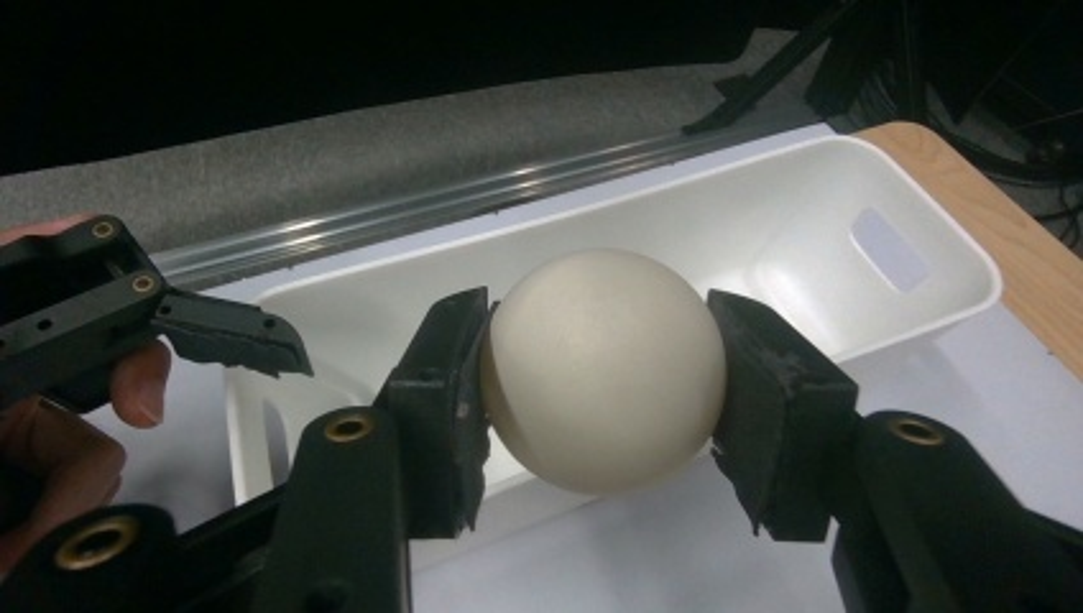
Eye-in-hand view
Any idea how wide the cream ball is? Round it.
Roughly 4 centimetres

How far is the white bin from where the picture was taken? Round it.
Roughly 28 centimetres

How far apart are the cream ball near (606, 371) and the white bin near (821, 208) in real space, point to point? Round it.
Roughly 24 centimetres

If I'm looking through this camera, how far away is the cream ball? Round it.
Roughly 8 centimetres

